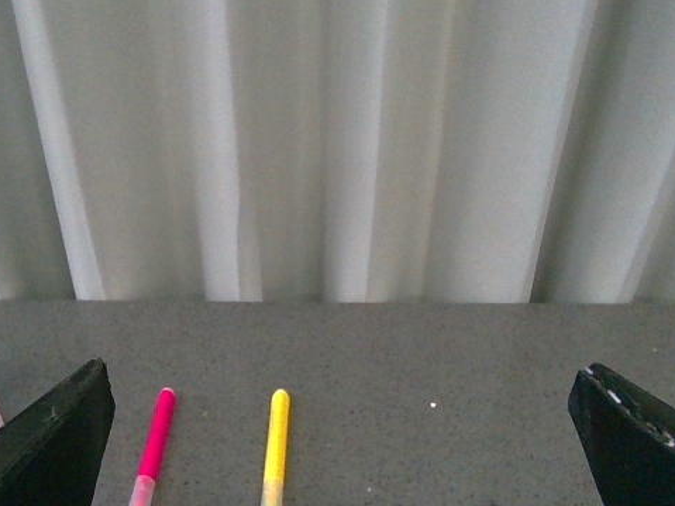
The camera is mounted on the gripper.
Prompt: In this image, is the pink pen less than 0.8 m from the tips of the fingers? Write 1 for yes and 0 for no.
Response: 1

